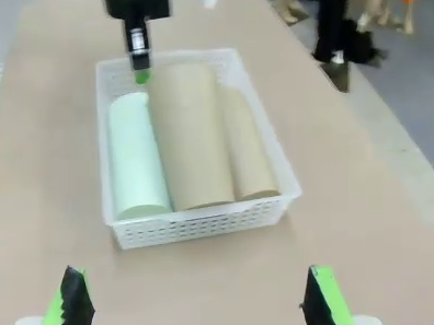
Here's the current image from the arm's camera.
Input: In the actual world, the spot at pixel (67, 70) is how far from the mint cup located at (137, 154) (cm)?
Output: I get 32.7 cm.
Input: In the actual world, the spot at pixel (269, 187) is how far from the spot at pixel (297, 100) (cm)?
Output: I get 26.4 cm.
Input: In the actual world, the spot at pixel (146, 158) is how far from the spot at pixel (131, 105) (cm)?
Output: I get 7.9 cm.
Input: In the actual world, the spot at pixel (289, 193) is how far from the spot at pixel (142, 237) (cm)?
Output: I get 17.3 cm.
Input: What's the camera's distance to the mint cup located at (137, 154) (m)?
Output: About 0.443 m.
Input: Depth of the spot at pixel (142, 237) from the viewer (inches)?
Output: I'd say 16.9 in.
